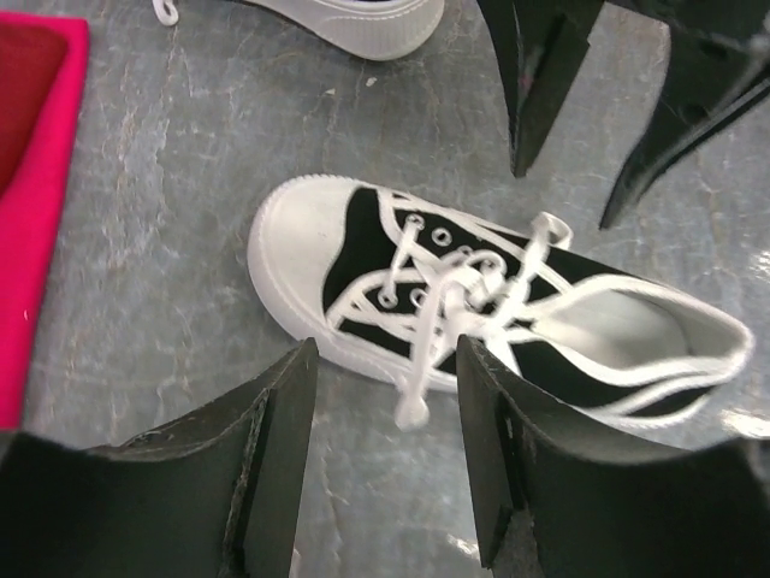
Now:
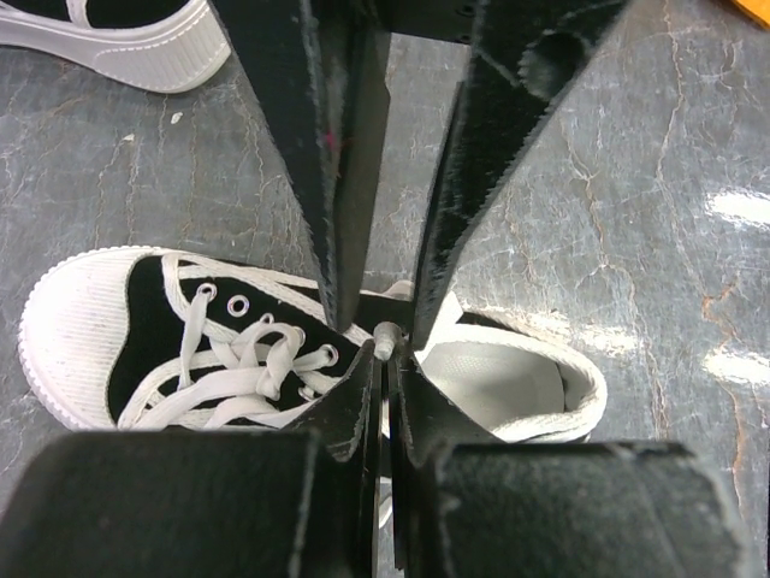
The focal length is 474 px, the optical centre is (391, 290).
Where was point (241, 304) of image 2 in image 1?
[444, 236]
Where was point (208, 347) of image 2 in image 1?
[413, 266]
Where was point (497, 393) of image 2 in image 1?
[628, 348]
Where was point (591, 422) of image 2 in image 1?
[733, 369]
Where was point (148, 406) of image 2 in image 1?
[354, 305]
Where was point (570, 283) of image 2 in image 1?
[687, 278]
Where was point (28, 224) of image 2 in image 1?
[242, 149]
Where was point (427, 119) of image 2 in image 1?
[580, 118]
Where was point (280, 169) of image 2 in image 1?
[454, 138]
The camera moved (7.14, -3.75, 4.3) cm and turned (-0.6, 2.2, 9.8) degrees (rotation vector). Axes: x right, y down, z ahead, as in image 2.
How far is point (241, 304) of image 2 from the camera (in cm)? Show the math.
Same point in image 1: (444, 236)
Lens distortion: small
Corrected for the turn = (444, 236) rotated by (0.6, -2.2, -9.8) degrees = (415, 224)
Shift in x = 415 - 241 = 174 px
Pixels from centre = 415 - 391 = 24 px
Depth = (focal length * move right - pixels from centre * move ahead) / shift = (474 * 7.14 - 24 * 4.3) / 174 = (3384.36 - 103.2) / 174 = 3281.16 / 174 = 18.9 cm
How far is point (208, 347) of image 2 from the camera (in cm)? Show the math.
Same point in image 1: (413, 266)
Lens distortion: small
Corrected for the turn = (413, 266) rotated by (0.6, -2.2, -9.8) degrees = (390, 259)
Shift in x = 390 - 208 = 182 px
Pixels from centre = 390 - 391 = -1 px
Depth = (focal length * move right - pixels from centre * move ahead) / shift = (474 * 7.14 - (-1) * 4.3) / 182 = (3384.36 - (-4.3)) / 182 = 3388.66 / 182 = 18.6 cm
